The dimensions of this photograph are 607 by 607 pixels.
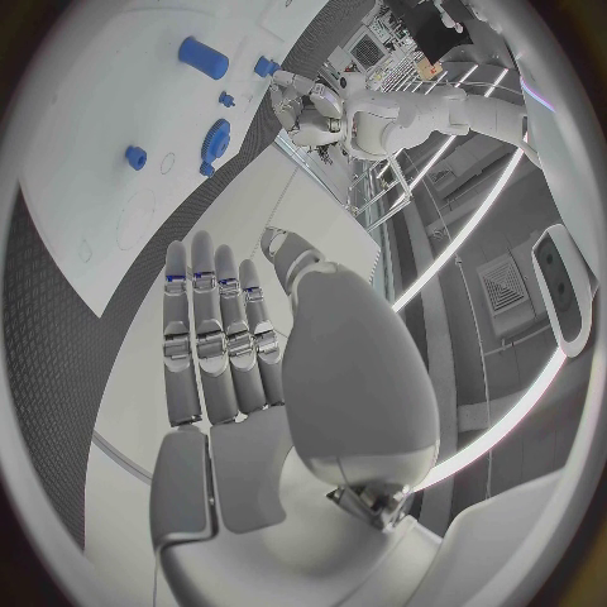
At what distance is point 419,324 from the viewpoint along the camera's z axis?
2355mm

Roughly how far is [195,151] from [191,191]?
0.280 ft

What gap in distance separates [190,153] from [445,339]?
115.23 inches

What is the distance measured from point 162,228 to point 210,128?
0.15 meters

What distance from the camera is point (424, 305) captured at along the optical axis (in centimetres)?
240.0

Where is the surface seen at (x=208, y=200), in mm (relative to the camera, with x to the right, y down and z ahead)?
(-241, -219, 385)

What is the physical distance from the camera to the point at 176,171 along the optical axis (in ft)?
0.55

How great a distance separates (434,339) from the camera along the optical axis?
2.10 metres

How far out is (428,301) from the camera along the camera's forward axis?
92.56 inches

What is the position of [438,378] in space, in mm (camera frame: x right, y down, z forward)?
(1957, 844, 1859)

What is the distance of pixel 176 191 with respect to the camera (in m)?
0.20

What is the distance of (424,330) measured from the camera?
228.0 cm

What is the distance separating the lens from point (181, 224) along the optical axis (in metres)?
0.30

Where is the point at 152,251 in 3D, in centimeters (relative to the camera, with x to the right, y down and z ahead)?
(-25.2, -7.3, 22.6)

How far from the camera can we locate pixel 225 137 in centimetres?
20.4

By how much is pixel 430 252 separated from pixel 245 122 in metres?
3.19

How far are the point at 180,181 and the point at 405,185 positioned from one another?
166.9 centimetres

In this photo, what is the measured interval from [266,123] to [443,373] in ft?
9.25
